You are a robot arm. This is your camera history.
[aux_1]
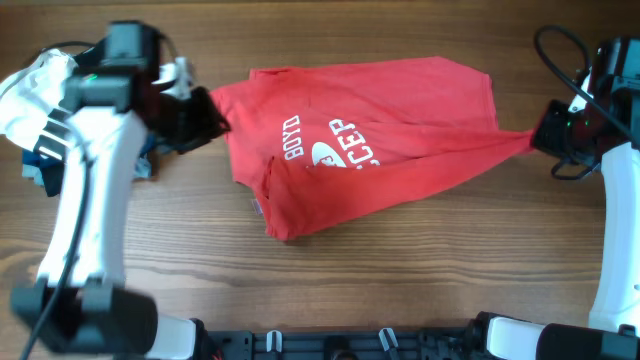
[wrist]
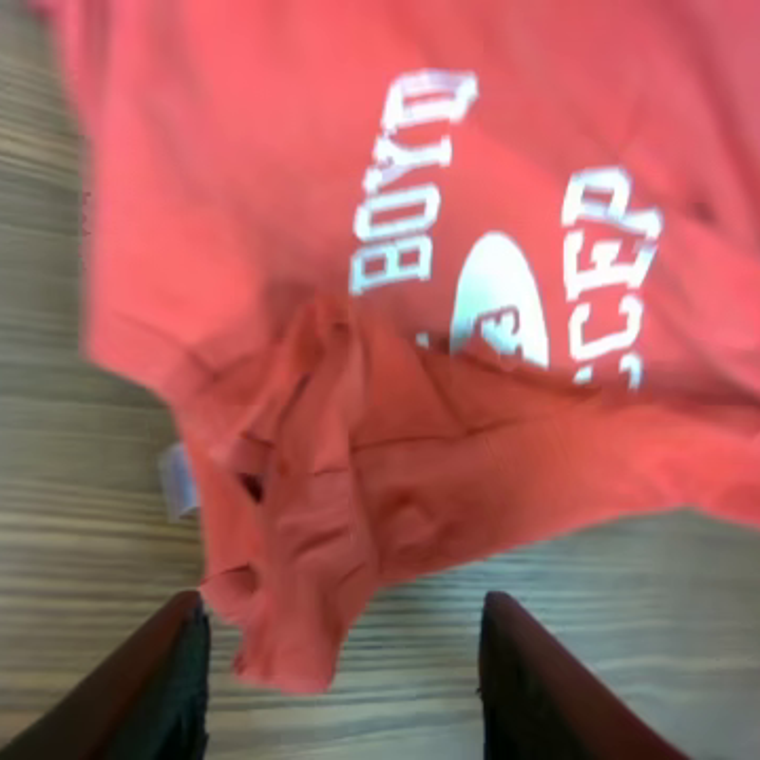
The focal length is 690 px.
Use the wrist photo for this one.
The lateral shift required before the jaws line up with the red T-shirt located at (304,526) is 1.8 cm left.
